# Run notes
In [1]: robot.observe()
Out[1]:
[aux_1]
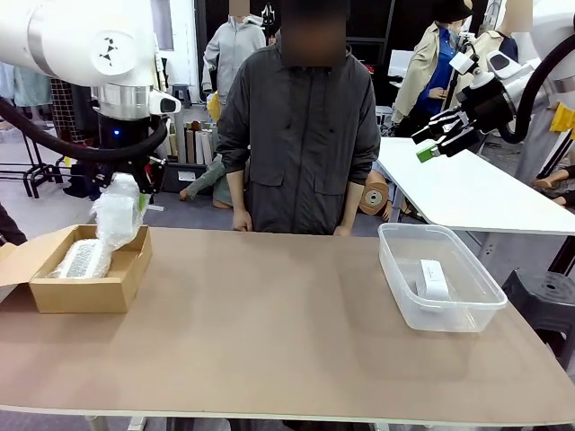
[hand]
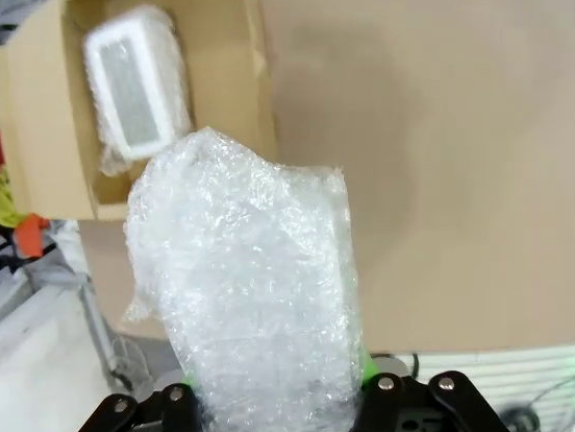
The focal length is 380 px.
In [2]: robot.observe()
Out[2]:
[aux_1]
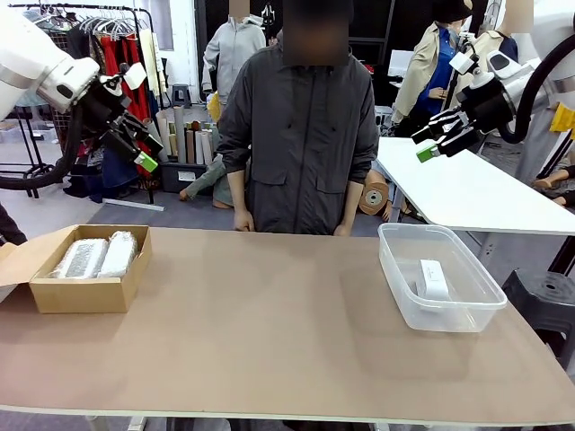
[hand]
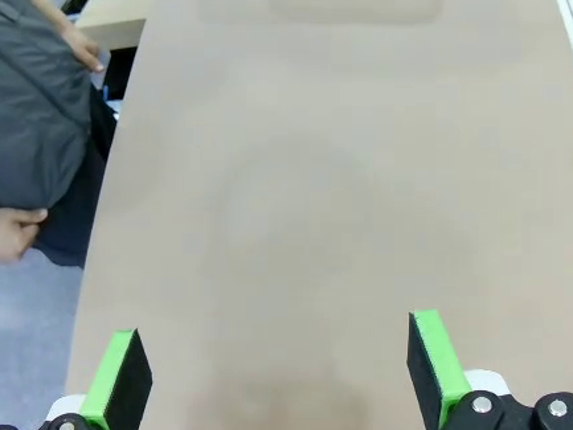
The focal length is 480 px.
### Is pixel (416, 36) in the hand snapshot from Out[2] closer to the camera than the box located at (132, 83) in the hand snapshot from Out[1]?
no

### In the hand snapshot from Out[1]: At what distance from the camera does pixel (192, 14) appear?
359mm

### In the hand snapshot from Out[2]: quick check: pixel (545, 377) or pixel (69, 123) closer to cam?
pixel (545, 377)

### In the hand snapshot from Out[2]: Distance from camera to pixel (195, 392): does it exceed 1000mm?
no

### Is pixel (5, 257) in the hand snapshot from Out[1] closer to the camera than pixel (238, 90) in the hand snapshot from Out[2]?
no

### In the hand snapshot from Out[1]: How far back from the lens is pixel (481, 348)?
446mm

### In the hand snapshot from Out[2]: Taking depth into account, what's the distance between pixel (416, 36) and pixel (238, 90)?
236mm

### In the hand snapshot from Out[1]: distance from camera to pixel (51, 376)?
1287mm

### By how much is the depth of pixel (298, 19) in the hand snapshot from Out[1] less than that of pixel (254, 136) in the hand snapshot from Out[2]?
190mm

